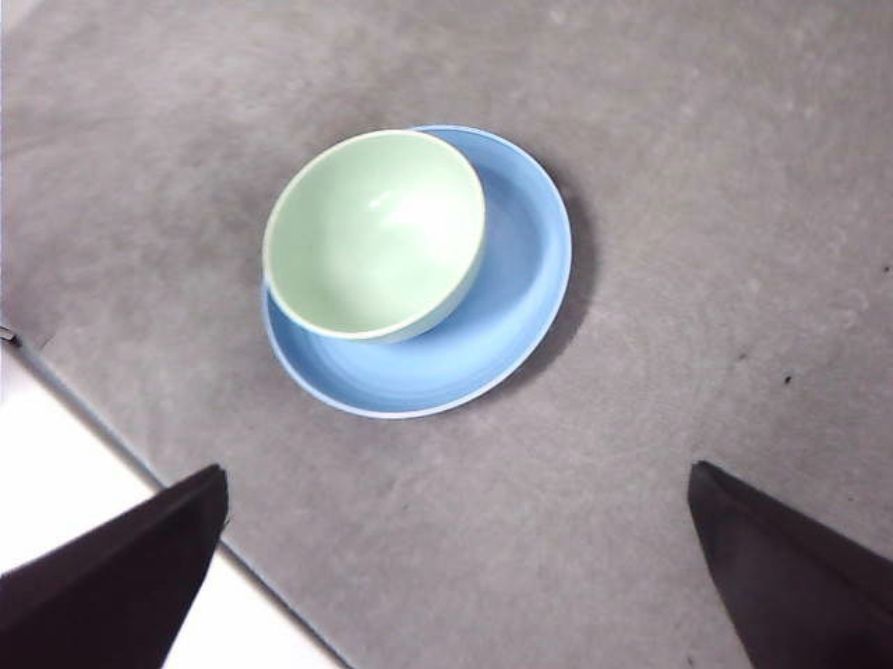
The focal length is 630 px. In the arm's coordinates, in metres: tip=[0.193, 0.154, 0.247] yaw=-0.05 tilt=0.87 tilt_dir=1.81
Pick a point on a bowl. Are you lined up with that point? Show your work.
Bowl: pixel (373, 230)
Spot straight below the gripper: (595, 579)
Offset right in the picture ≈ -0.124 m
Offset up in the picture ≈ 0.215 m
Picture right, in the arm's axes = (cos(yaw), sin(yaw)) = (cos(-0.05), sin(-0.05)) = (0.999, -0.050)
Picture up, in the arm's axes = (-sin(yaw), cos(yaw)) = (0.050, 0.999)
Move = offset right · picture right + offset up · picture up = -0.124 · (0.999, -0.050) + 0.215 · (0.050, 0.999) = (-0.113, 0.221) m
Goal = tip + move = (0.193, 0.154) + (-0.113, 0.221) = (0.080, 0.375) m
Length of the move = √((-0.113)² + 0.221²) = 0.248 m
Lined up (within 0.02 m)? 0.248 ≥ 0.02, so no
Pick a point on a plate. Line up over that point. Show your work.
Plate: pixel (525, 286)
Spot straight below the gripper: (595, 579)
Offset right in the picture ≈ -0.025 m
Offset up in the picture ≈ 0.165 m
Picture right, in the arm's axes = (cos(yaw), sin(yaw)) = (cos(-0.05), sin(-0.05)) = (0.999, -0.050)
Picture up, in the arm's axes = (-sin(yaw), cos(yaw)) = (0.050, 0.999)
Move = offset right · picture right + offset up · picture up = -0.025 · (0.999, -0.050) + 0.165 · (0.050, 0.999) = (-0.017, 0.166) m
Goal = tip + move = (0.193, 0.154) + (-0.017, 0.166) = (0.176, 0.320) m
Length of the move = √((-0.017)² + 0.166²) = 0.167 m
Lined up before moving (within 0.02 m)? 0.167 ≥ 0.02, so no
